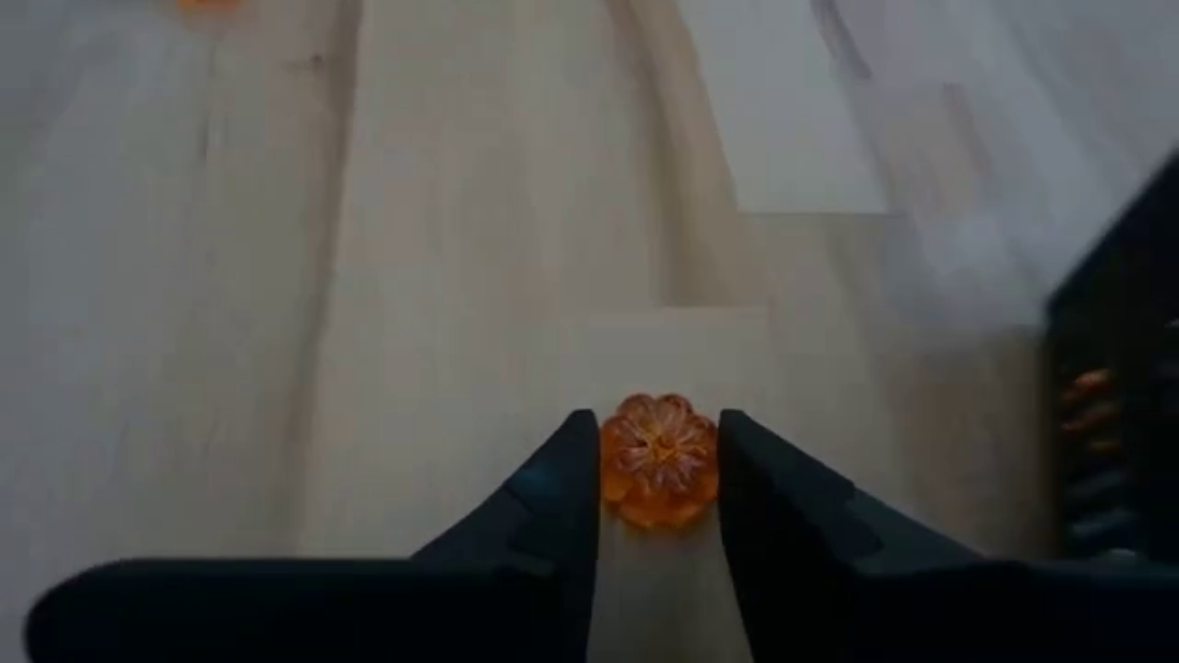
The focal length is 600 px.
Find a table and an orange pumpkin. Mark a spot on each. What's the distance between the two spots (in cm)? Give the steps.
Table: pixel (369, 277), depth ≈ 12.3 cm
Orange pumpkin: pixel (660, 459), depth ≈ 10.7 cm
Difference in the image plane ≈ 6.8 cm
Depth difference = 12.3 - 10.7 = 1.6 cm
Distance = sqrt(difference in the image plane^2 + depth difference^2) = sqrt(6.8^2 + 1.6^2) = 7.0 cm
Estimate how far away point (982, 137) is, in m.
0.169
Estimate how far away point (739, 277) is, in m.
0.135
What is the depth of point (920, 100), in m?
0.174
